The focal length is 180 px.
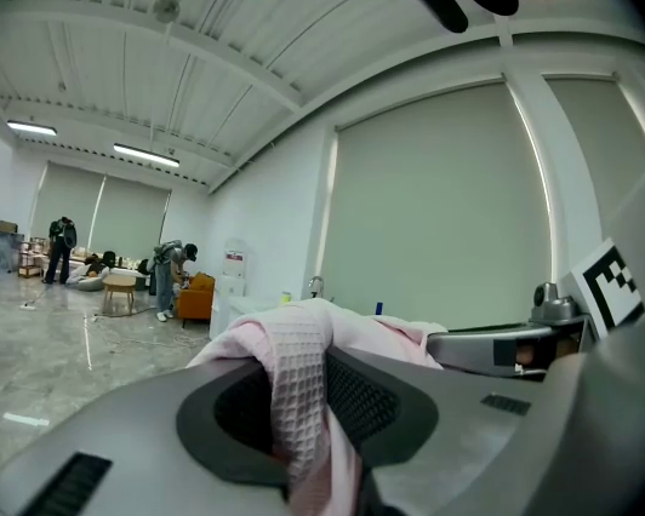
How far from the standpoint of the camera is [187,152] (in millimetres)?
2364

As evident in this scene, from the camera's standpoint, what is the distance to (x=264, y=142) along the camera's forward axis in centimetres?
223.5

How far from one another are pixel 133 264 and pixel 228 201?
300.4 cm

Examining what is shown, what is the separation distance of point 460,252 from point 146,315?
3.740 metres

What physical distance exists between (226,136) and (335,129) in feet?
6.041

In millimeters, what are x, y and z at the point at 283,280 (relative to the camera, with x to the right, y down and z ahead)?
(-358, 206, 1641)

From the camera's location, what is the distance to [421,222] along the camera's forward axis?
1086 mm

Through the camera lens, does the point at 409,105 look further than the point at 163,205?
No

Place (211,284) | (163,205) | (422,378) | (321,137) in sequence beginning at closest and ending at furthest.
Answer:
(422,378), (321,137), (211,284), (163,205)

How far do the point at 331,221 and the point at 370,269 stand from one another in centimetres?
57.1

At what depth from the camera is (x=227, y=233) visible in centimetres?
291.9

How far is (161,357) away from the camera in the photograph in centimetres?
126.8

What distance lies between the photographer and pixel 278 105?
70.57 inches

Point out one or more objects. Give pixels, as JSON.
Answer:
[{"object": "cloth", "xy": [306, 397]}]

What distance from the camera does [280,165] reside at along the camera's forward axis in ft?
6.745

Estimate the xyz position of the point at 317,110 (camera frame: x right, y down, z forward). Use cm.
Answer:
(-3.2, -166.9, 175.7)

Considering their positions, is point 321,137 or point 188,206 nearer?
point 321,137

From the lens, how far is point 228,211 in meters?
3.073
